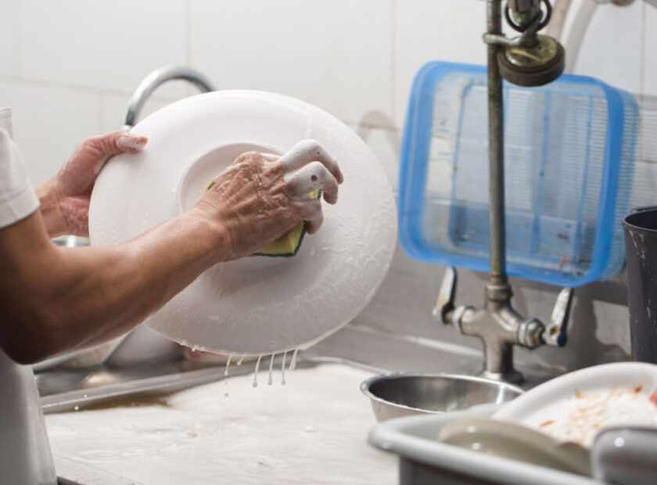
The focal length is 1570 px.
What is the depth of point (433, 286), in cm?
219.3
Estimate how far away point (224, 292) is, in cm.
160.8
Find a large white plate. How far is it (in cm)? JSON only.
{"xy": [253, 281], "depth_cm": 161.5}
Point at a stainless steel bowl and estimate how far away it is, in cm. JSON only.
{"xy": [432, 393], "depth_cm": 193.1}
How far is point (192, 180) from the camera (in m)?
1.634
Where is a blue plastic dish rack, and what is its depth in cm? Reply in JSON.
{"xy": [537, 174], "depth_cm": 200.4}
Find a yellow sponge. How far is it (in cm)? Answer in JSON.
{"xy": [285, 239], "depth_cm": 160.0}
